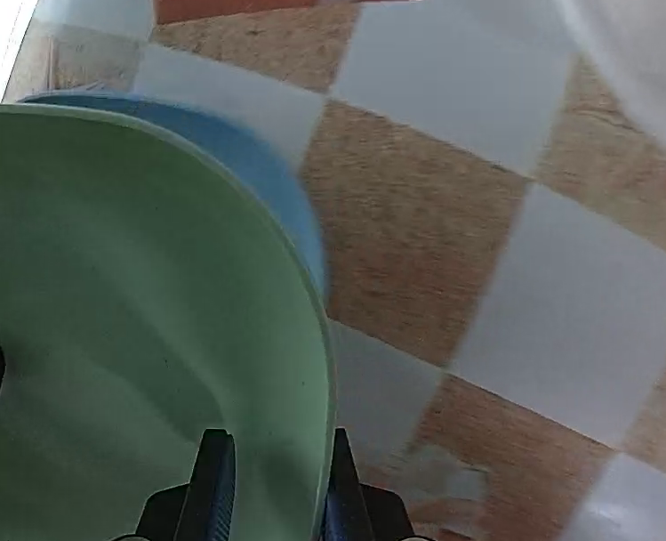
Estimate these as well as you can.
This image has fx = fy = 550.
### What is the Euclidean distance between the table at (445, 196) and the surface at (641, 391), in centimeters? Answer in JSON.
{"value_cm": 10.3}

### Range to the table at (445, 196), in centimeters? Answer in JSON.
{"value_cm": 18.6}

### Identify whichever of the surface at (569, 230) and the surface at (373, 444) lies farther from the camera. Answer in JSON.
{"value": "surface at (373, 444)"}

